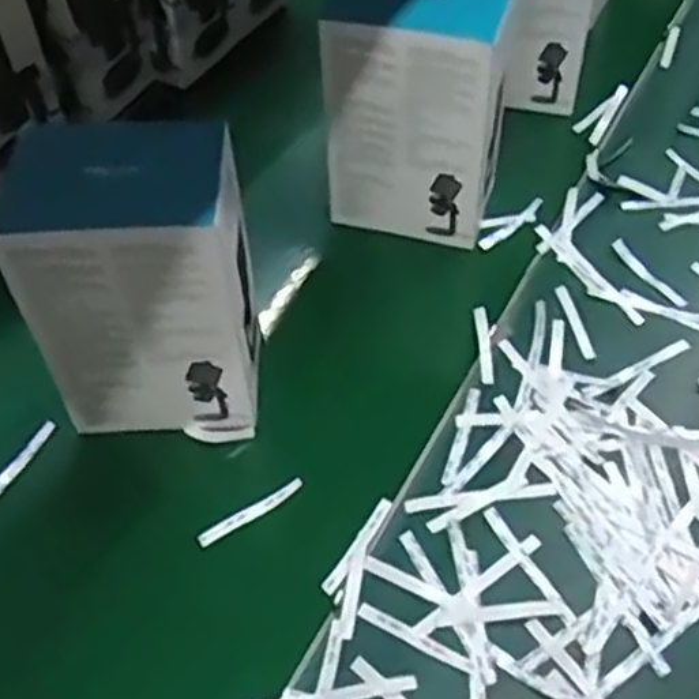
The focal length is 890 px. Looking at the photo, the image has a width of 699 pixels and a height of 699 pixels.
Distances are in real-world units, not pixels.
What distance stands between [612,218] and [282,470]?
16.12 inches

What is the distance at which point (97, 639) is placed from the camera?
2.585 feet

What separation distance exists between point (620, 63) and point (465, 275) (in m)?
0.738

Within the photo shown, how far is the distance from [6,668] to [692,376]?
0.632m

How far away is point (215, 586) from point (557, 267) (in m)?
0.432

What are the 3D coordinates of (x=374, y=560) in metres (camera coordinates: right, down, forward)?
(0.018, 0.156, 0.657)

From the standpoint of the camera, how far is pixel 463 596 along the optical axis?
2.094ft

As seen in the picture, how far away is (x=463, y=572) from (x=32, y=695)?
0.390 meters

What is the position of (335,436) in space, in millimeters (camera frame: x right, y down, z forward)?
(-12, 80, 813)

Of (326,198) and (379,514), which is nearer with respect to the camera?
(379,514)

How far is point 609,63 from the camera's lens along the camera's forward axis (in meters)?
1.391

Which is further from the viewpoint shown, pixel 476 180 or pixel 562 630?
pixel 476 180

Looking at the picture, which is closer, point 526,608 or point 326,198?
point 526,608

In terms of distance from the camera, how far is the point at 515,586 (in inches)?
25.26

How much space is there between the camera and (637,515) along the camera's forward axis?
671 millimetres

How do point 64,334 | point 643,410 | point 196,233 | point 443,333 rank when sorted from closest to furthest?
1. point 196,233
2. point 64,334
3. point 643,410
4. point 443,333

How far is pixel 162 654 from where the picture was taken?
2.596 ft

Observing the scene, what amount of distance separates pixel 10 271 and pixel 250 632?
0.389 meters

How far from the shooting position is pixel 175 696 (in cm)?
78.3

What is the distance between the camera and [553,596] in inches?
25.09

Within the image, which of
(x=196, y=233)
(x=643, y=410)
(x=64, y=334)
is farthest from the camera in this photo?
(x=643, y=410)

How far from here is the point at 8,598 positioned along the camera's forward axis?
782 mm

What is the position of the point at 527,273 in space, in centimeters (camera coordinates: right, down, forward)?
(16.9, -7.2, 83.3)
